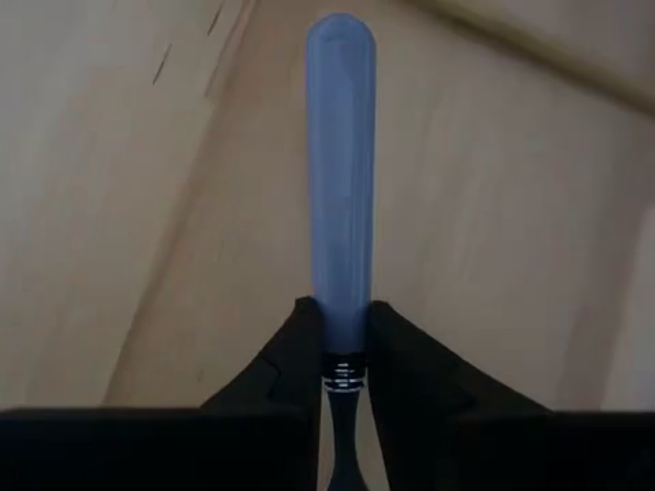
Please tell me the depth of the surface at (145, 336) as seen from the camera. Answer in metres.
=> Roughly 0.122 metres.
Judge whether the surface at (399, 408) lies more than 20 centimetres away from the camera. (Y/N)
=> N.
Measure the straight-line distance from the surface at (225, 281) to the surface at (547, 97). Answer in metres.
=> Roughly 0.116 metres.
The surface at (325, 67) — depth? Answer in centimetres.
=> Roughly 9.0 centimetres.
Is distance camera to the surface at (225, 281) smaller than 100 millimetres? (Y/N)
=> N.
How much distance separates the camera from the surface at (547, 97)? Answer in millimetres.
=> Roughly 143 millimetres.
